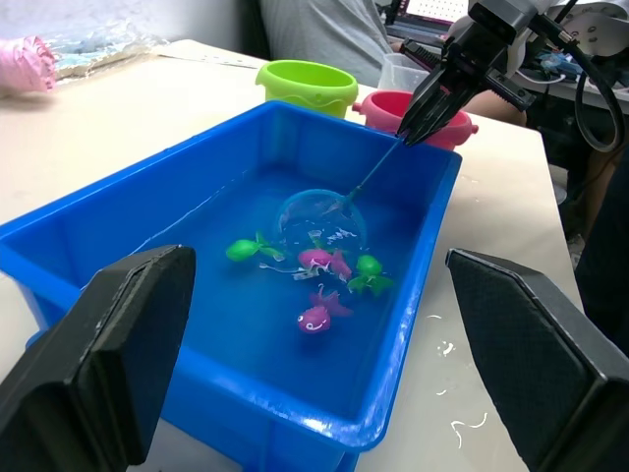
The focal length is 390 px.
From the camera's viewpoint, the closer of the spot at (56, 33) and the spot at (571, 271) is the spot at (571, 271).
Subtracting the depth of the spot at (249, 261) from that of the spot at (387, 145) gives 59 mm.
The spot at (571, 271) and the spot at (434, 411) sit about 246 mm from each other.
In this image, the depth of the spot at (434, 411) is roughly 225 mm.
The straight-line distance between the spot at (56, 33) and the spot at (171, 348) is 738 mm.
Between the spot at (171, 348) and the spot at (538, 250), the one that lies farther from the camera is the spot at (538, 250).
Between the spot at (387, 145) and the spot at (249, 261), the distance is 161 mm.
